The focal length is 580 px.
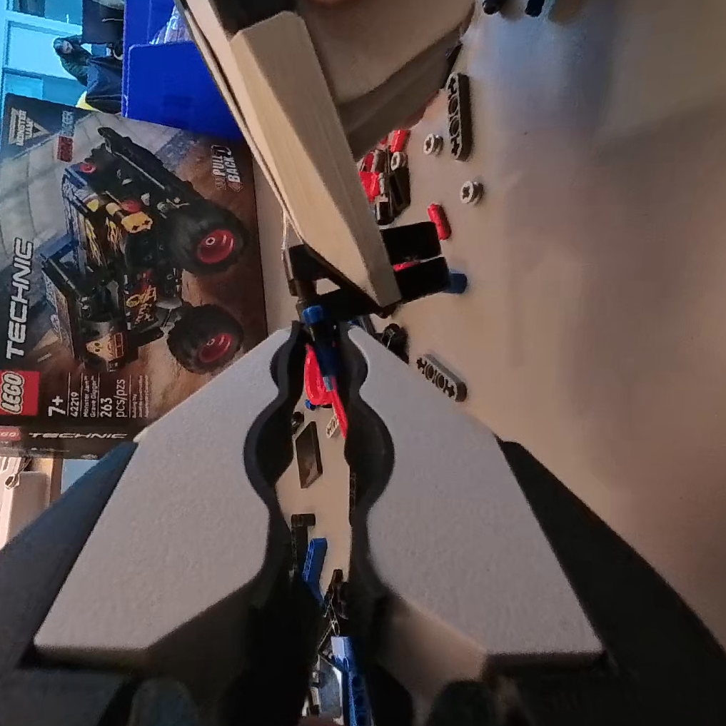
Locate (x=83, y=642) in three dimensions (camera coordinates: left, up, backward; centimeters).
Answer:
(3.1, -3.1, -6.1)

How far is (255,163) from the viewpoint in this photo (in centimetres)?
49.2

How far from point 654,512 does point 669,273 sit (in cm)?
5.3

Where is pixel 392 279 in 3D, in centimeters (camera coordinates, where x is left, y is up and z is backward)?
(-0.6, 1.9, -13.8)

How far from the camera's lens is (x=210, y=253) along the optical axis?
0.441m

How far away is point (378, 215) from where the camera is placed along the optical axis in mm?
252

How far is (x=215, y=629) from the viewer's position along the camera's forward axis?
64mm

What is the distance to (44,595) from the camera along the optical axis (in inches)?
2.59

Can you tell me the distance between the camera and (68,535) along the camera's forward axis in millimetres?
74

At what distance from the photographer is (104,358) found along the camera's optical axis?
373mm

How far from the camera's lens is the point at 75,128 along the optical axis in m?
0.431

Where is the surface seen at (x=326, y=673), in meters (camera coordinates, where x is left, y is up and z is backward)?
(0.020, -0.159, -0.285)

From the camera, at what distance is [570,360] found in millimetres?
159
